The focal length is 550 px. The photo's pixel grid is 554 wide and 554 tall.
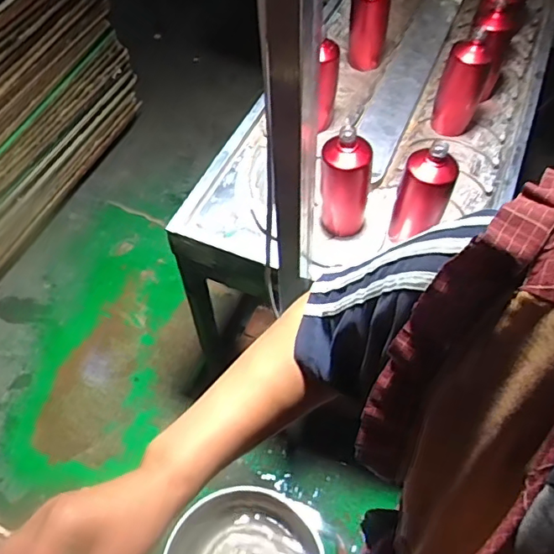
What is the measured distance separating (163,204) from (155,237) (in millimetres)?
144

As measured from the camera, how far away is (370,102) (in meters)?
1.13

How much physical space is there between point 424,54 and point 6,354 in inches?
53.50

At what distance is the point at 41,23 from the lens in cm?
155.9

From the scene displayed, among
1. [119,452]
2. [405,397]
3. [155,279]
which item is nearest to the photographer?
[405,397]

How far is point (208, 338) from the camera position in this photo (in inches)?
54.21

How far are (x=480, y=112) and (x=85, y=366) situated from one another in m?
1.20

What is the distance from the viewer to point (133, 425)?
1.44m

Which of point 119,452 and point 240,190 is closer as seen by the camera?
point 240,190

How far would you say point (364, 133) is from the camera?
1.10m

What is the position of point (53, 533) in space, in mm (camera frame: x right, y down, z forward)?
(-135, 155, 332)

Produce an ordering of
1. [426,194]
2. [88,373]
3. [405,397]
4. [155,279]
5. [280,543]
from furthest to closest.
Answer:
[155,279]
[88,373]
[280,543]
[426,194]
[405,397]

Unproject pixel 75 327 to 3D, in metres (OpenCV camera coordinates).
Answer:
(-0.587, 0.148, 1.594)

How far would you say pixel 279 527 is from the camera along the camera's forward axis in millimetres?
1206

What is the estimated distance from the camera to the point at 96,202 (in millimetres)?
1874

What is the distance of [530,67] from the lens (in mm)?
1187

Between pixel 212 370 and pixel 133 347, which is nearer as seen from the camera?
pixel 212 370

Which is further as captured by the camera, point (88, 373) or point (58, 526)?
point (88, 373)

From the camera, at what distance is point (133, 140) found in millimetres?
2041

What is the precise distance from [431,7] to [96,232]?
3.960 feet

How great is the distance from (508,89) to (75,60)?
1267 mm

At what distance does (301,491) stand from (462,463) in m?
1.03

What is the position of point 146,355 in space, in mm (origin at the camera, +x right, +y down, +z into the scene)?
(-377, 227, 1585)
